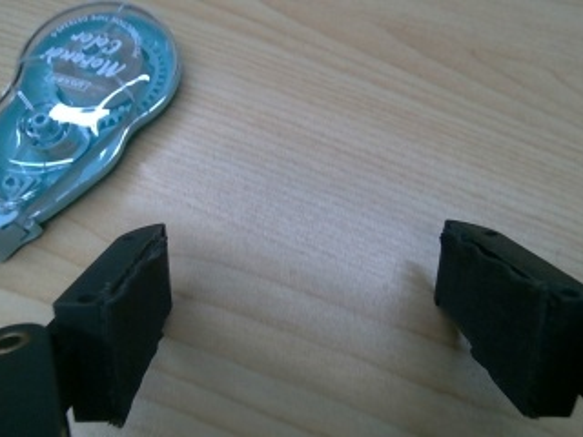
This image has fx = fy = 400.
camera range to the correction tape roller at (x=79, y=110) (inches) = 5
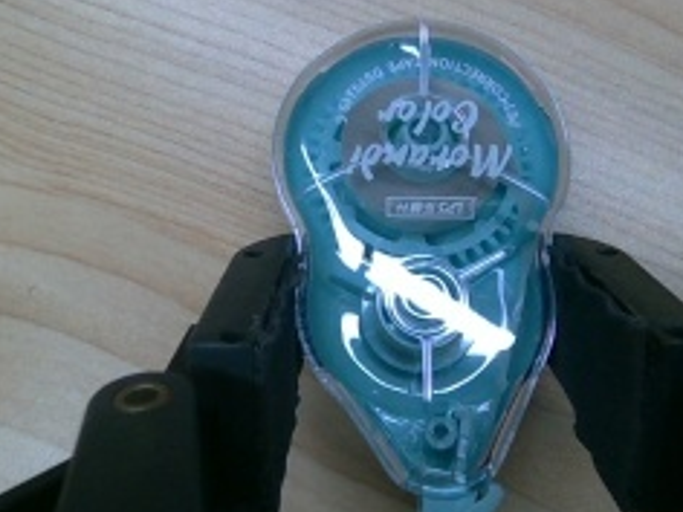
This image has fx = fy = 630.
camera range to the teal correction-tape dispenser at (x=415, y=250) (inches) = 3
